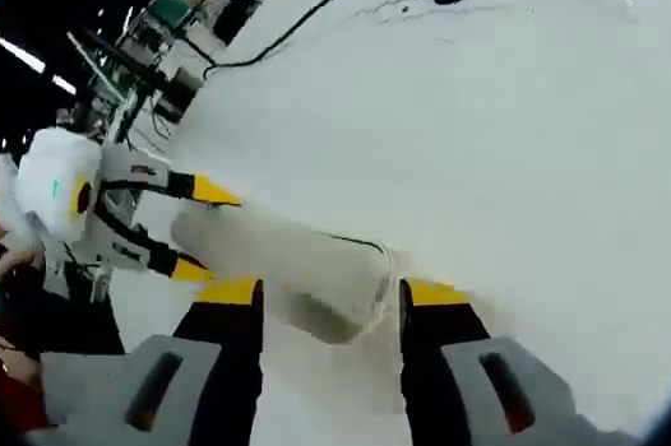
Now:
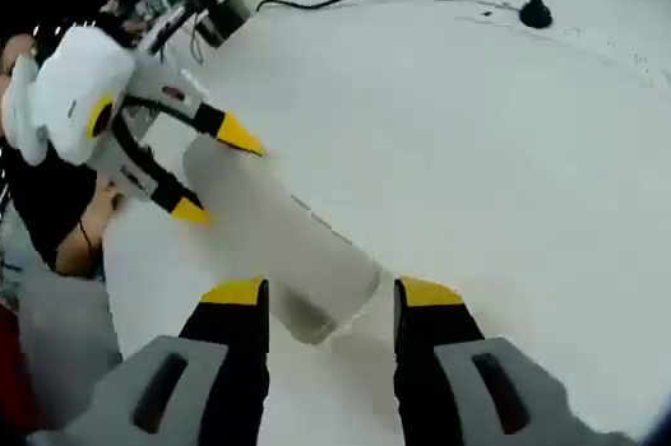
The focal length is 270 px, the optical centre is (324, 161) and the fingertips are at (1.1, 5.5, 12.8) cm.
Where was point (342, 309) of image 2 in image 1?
[360, 311]
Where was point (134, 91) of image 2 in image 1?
[108, 176]
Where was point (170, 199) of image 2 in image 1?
[167, 265]
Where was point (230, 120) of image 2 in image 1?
[200, 181]
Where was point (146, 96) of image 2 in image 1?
[118, 178]
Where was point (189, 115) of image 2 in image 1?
[162, 185]
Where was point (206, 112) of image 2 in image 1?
[175, 179]
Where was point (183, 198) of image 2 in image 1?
[179, 261]
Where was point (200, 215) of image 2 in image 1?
[202, 274]
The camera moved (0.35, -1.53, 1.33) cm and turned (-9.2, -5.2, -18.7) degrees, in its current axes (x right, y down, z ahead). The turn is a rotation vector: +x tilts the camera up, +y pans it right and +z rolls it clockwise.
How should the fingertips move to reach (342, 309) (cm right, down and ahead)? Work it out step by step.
Same point in image 1: (360, 311)
Lens distortion: large, but it mostly cancels out here
With the camera's turn undone = (360, 311) rotated by (9.2, 5.2, 18.7) degrees = (341, 267)
Disparity in y = 267 − 309 = -42 px
Pixels from centre = 267 − 161 = 106 px
Depth = (focal length × move down − pixels from centre × move ahead) ÷ disparity = (270 × (-1.53) − 106 × 1.33) ÷ (-42) = (-413.1 − 140.98) ÷ (-42) = -554.08 ÷ (-42) = 13.2 cm
Right of the camera ≈ 1.0 cm
Down from the camera ≈ 8.1 cm
Offset = (right, down, depth) − fingertips = (1.0, 8.1, 13.2) − (1.1, 5.5, 12.8) = (-0.1, 2.6, 0.4) cm
If I closed now, would that point be between the fingertips? no
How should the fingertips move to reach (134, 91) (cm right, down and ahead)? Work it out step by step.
Same point in image 1: (108, 176)
Lens distortion: too large to triangulate
Depth ≈ 16.6 cm
Right of the camera ≈ -14.7 cm
Down from the camera ≈ -5.4 cm
Offset = (right, down, depth) − fingertips = (-14.7, -5.4, 16.6) − (1.1, 5.5, 12.8) = (-15.8, -10.9, 3.8) cm
If I closed now, would that point be between the fingertips? no
